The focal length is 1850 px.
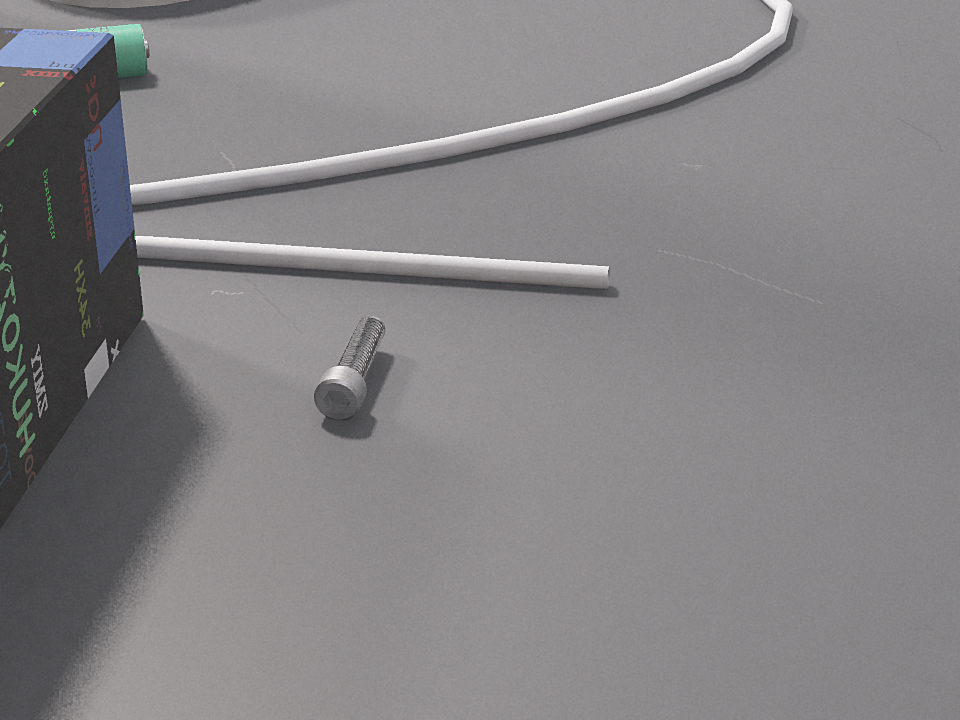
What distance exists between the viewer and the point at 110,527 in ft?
1.069

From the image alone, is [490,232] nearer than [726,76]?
Yes

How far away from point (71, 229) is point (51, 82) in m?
0.028

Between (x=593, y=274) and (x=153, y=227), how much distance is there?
0.107 m

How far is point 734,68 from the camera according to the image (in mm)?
515

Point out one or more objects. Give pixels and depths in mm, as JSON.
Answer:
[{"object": "bolt", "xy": [351, 371], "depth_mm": 356}]

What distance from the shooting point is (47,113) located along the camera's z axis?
1.090 feet

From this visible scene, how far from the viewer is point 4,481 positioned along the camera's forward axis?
0.324 metres

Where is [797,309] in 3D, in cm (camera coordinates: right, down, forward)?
(6.8, -1.1, 39.6)

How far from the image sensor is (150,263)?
16.45 inches

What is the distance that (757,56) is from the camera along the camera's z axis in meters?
0.524

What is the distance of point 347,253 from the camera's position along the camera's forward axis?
1.347 ft

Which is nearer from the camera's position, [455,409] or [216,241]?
[455,409]

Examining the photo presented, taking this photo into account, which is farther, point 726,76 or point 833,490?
point 726,76

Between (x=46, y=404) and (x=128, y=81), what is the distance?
0.198 meters

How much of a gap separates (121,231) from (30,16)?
218mm

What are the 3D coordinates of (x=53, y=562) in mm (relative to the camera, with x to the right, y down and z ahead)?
(-73, 35, 317)

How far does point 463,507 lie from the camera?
1.085 ft
